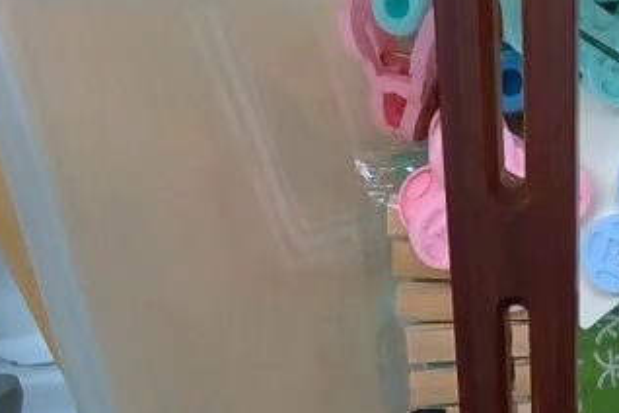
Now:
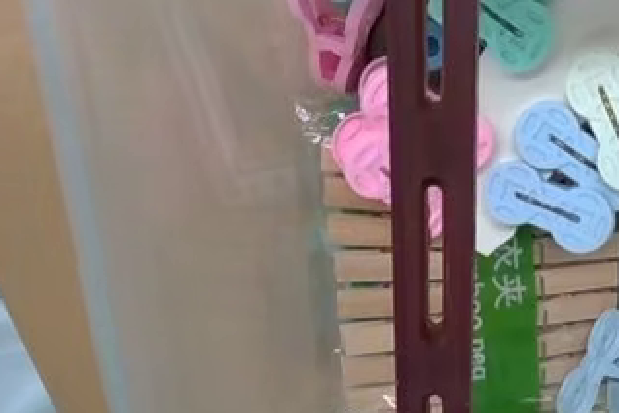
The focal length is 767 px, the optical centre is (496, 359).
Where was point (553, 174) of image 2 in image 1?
out of view
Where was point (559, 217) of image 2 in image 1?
out of view
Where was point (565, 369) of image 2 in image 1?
out of view
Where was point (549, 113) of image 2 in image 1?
out of view
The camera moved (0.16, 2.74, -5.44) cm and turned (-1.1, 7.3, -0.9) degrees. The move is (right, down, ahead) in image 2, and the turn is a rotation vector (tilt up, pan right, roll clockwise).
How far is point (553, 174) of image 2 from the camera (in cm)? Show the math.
Same point in image 1: out of view, so can't triangulate
Estimated depth ≈ 30.7 cm
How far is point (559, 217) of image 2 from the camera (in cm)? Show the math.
Same point in image 1: out of view, so can't triangulate
Estimated depth ≈ 29.8 cm
